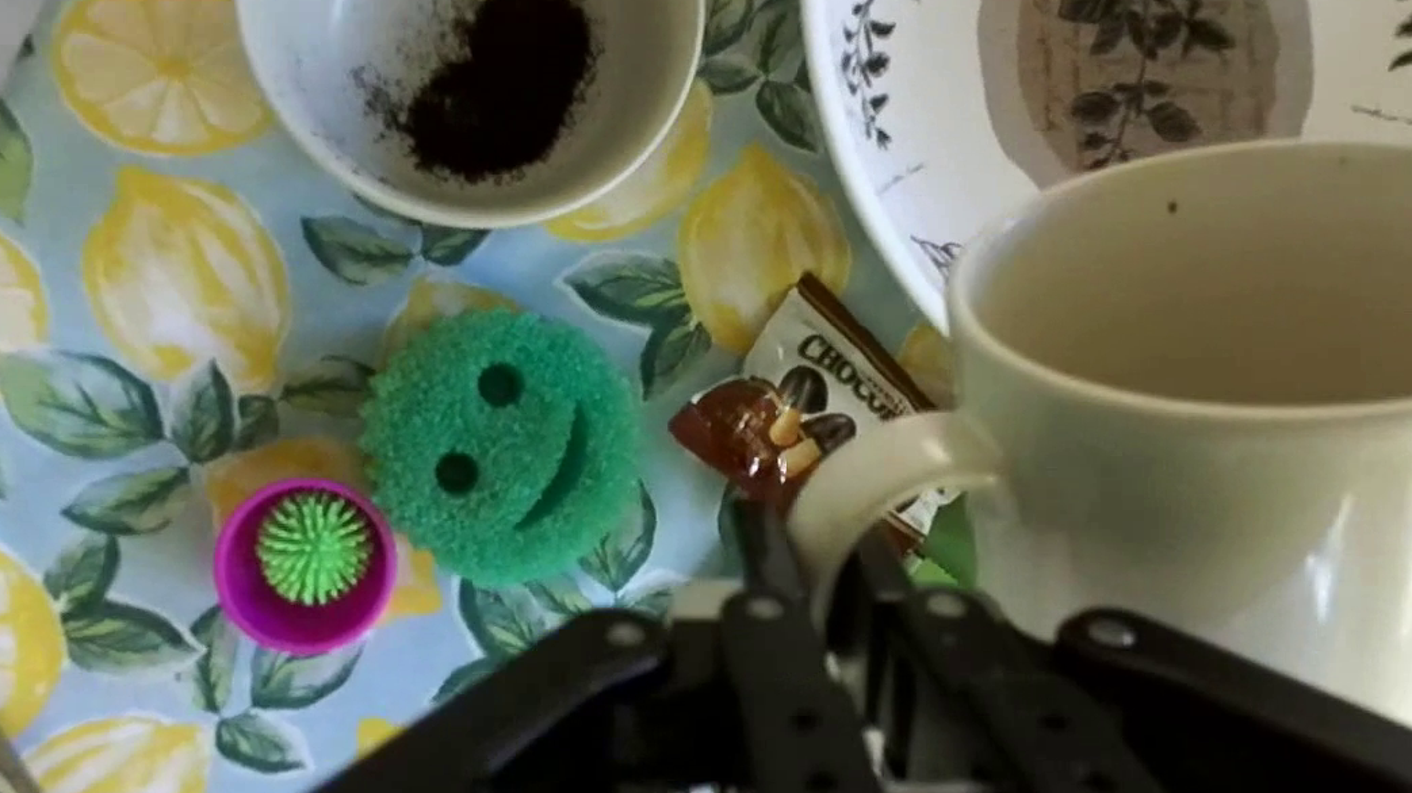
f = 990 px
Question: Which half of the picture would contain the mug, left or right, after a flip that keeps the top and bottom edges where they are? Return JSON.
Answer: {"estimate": "left"}

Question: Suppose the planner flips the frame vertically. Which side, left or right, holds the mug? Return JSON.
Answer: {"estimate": "right"}

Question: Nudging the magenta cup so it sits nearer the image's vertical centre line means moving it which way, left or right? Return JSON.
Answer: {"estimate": "right"}

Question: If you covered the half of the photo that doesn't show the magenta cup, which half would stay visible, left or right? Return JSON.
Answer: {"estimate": "left"}

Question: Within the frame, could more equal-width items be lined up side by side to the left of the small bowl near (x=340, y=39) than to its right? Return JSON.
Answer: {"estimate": "no"}

